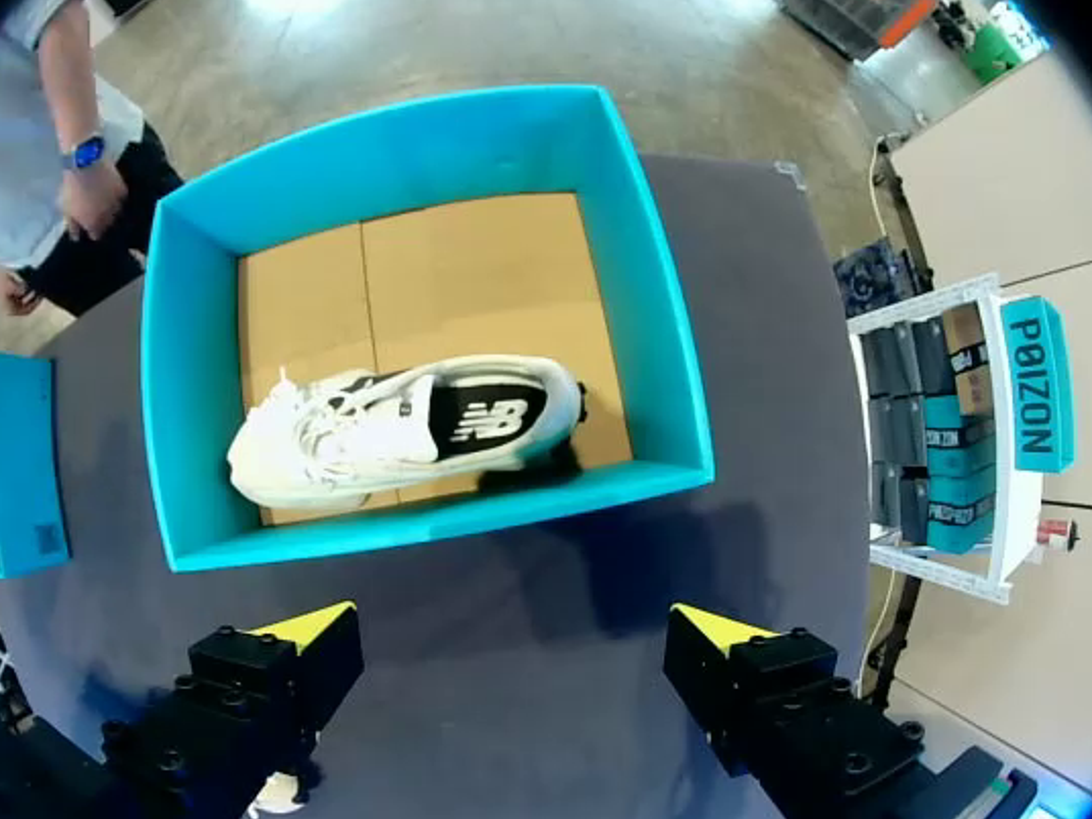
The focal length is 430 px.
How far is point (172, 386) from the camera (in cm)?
24.8
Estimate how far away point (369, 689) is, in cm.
37.1
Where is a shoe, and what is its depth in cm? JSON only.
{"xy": [339, 439], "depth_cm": 27.1}
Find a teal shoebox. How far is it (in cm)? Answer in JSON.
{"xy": [502, 139], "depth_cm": 27.6}
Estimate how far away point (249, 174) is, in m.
0.234
